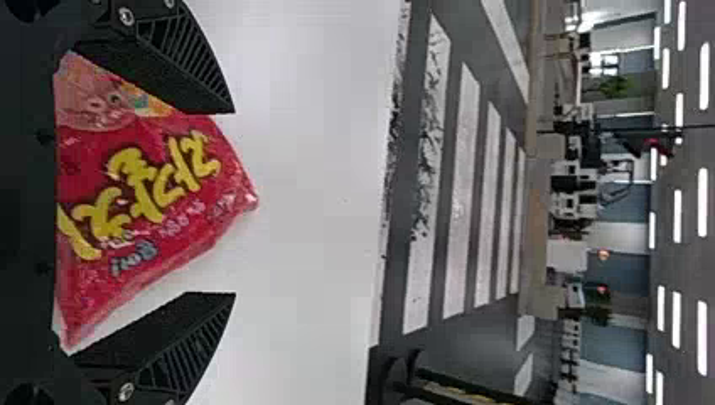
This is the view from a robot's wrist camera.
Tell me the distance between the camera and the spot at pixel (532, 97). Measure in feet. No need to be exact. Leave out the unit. 20
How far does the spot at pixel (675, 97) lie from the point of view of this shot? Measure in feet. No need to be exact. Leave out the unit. 29
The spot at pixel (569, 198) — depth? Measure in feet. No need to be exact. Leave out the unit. 26
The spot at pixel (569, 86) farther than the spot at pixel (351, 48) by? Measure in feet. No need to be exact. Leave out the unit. 29
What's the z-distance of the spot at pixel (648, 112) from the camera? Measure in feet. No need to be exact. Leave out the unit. 40
